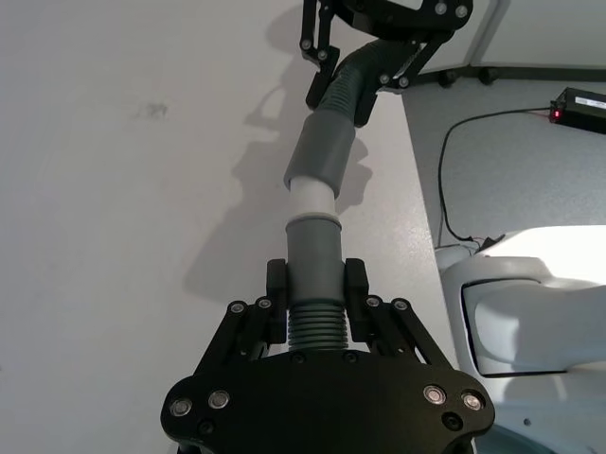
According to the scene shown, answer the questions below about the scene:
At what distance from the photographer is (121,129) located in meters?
0.289

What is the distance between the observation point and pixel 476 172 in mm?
1101

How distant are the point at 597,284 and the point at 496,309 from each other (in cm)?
24.6

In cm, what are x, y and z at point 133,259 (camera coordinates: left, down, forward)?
(11.5, 2.1, 25.4)

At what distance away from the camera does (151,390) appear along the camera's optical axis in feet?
0.719

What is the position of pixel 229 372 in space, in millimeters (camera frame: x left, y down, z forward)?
(23, 45, 117)

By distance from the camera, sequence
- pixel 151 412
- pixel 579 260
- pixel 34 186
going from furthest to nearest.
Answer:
1. pixel 579 260
2. pixel 34 186
3. pixel 151 412

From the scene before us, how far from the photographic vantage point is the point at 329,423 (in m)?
0.104

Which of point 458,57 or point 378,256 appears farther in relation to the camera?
point 458,57

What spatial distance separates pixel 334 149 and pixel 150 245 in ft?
0.495

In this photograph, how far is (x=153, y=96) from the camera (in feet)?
0.992

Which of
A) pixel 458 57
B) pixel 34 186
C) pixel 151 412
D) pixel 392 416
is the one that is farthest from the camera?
pixel 458 57

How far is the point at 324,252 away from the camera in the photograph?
0.546ft

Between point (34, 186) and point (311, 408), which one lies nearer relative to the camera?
point (311, 408)

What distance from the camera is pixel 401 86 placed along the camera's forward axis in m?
0.195

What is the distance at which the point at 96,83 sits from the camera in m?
0.309

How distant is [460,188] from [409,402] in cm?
107.7

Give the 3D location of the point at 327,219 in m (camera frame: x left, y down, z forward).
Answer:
(-0.012, -0.004, 0.172)

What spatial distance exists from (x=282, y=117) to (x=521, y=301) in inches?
21.35

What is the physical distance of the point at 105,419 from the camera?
0.211 meters

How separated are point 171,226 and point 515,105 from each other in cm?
128.3

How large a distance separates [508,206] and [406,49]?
1025 mm

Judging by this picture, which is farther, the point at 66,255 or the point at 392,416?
the point at 66,255
